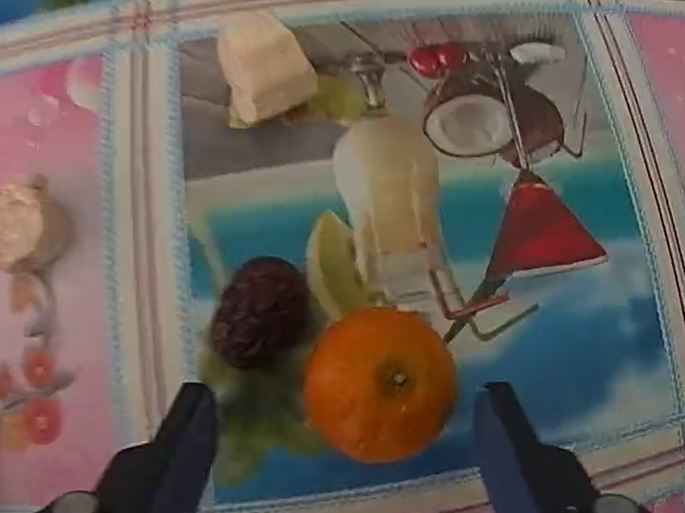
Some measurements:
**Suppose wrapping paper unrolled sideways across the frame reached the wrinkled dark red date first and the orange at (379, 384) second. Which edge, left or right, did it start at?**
left

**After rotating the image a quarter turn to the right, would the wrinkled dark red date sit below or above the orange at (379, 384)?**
above

